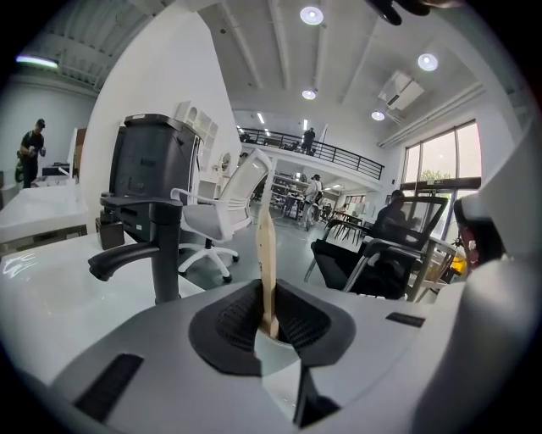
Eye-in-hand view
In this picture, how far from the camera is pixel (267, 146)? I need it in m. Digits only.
5.741
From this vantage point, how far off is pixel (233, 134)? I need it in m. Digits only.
3.453
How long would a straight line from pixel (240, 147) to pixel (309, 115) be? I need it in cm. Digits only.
390.3
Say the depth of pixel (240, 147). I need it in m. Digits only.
4.323
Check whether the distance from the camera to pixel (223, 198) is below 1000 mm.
Yes.
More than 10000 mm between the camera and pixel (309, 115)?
No.
